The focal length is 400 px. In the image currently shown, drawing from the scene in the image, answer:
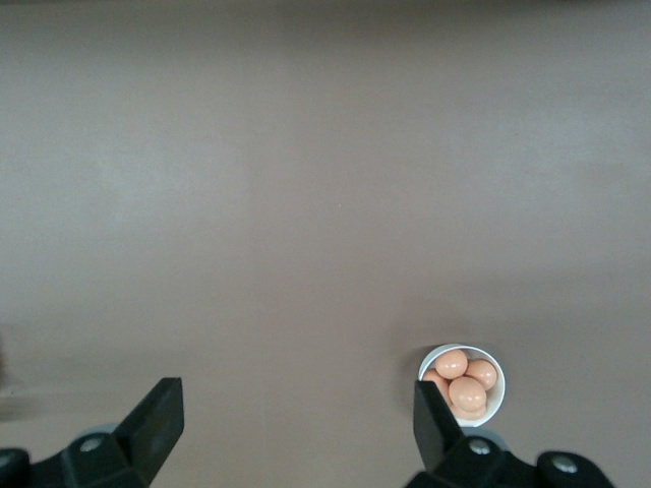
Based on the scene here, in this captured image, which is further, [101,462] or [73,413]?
[73,413]

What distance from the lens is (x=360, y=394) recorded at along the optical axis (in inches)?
22.48

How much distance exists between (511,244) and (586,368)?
21.7 centimetres

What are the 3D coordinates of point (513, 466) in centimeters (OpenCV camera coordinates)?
(4.9, 5.8, 10.3)

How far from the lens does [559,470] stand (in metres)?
0.093

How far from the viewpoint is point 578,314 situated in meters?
0.561

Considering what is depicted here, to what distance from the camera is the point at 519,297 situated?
1.832ft

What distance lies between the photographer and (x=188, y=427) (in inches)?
22.65

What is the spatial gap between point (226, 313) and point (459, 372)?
33.1 centimetres

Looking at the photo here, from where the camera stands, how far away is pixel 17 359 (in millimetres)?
566

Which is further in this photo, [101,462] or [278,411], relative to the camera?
[278,411]

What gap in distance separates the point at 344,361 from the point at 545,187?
0.374 m

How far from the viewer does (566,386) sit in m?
0.569

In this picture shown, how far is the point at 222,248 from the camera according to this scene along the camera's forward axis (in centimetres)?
55.2

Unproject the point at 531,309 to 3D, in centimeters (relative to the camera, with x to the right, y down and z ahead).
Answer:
(29.1, 9.2, 56.0)

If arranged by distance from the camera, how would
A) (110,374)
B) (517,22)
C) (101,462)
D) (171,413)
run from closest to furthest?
(101,462), (171,413), (517,22), (110,374)

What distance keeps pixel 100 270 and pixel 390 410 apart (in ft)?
1.517

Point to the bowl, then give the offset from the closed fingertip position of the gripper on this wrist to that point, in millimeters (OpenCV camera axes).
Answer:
[500,391], offset (249, 142, 375)
